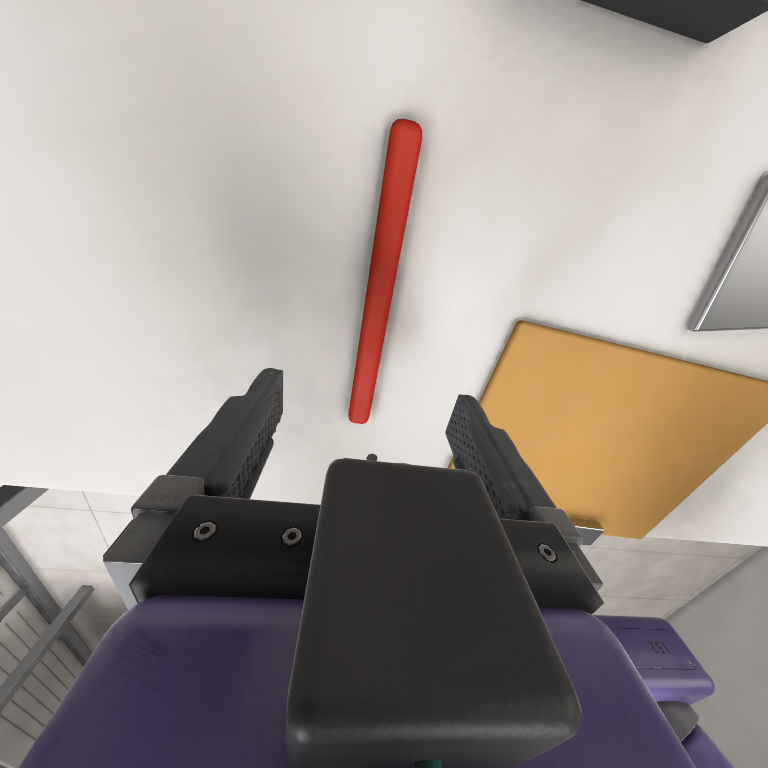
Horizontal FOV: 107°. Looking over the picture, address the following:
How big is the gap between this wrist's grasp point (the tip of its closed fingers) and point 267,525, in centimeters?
9.9

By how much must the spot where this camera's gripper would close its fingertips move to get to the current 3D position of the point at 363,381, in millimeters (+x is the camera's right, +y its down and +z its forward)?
(-8, -13, 59)

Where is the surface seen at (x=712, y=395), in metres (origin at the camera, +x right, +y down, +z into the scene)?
(0.287, 0.010, 0.246)

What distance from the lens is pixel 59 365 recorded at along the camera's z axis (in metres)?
0.215

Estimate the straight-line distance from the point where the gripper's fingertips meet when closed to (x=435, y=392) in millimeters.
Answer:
98

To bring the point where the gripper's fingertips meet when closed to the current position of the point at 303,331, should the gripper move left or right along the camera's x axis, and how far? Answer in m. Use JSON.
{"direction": "left", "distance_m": 0.053}

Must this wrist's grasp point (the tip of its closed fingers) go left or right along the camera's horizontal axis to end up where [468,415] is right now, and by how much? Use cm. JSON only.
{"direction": "right", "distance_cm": 5.0}

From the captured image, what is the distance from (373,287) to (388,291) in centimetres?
1.0

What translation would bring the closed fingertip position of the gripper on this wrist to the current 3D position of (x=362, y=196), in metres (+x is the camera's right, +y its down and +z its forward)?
(-0.006, -0.125, 0.014)

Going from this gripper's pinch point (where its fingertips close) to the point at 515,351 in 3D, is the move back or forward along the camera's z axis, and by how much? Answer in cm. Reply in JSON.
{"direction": "forward", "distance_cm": 5.9}

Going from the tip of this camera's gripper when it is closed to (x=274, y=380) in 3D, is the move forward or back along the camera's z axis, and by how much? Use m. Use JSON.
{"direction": "back", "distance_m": 0.024}

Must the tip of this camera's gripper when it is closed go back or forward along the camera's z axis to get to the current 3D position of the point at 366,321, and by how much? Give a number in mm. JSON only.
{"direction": "forward", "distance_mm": 38}

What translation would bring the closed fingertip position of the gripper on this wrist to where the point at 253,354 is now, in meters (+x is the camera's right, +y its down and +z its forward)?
(-0.093, -0.034, 0.060)

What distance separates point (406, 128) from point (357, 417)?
0.609 feet

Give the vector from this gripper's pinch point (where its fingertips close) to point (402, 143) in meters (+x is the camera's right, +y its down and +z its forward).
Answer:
(0.017, -0.138, -0.008)

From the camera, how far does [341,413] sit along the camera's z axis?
0.812 ft

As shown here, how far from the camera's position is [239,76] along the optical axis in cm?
14.4

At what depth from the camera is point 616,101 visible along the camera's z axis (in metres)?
0.156

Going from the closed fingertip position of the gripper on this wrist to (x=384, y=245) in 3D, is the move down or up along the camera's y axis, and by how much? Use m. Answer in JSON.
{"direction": "up", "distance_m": 0.096}
